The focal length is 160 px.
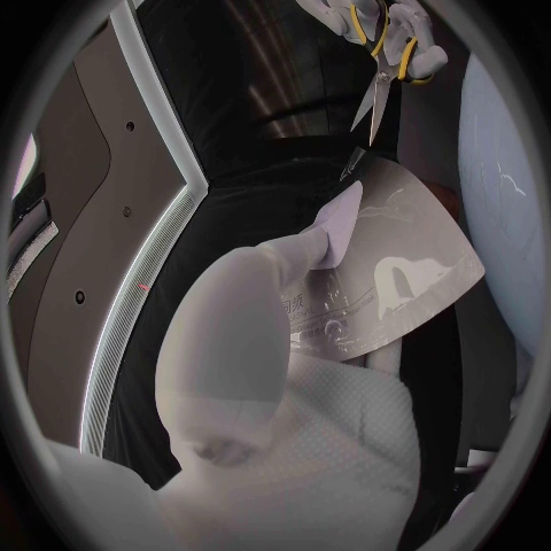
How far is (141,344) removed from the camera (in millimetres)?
700

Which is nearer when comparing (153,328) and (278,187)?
(153,328)

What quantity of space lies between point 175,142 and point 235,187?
579 millimetres

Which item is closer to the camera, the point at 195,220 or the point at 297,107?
the point at 297,107

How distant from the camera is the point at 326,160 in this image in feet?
3.20

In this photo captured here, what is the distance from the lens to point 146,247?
2.832ft

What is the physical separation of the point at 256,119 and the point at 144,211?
937 millimetres

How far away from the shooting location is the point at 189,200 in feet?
3.62

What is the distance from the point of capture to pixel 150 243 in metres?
0.89

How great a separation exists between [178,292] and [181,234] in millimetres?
447

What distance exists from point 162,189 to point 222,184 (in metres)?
0.51

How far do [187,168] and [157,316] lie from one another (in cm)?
91.7

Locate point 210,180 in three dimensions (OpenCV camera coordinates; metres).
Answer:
(-0.595, -0.673, 1.205)

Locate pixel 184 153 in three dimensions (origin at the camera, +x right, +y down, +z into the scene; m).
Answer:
(-0.731, -0.767, 0.943)

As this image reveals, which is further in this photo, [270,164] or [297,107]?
[270,164]

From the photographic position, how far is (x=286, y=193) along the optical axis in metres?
0.99

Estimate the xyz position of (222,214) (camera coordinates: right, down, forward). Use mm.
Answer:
(-409, -363, 1063)

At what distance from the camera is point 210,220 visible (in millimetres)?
1063

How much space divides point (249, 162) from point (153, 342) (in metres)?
1.20

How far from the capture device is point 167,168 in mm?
890

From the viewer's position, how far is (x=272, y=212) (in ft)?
3.08
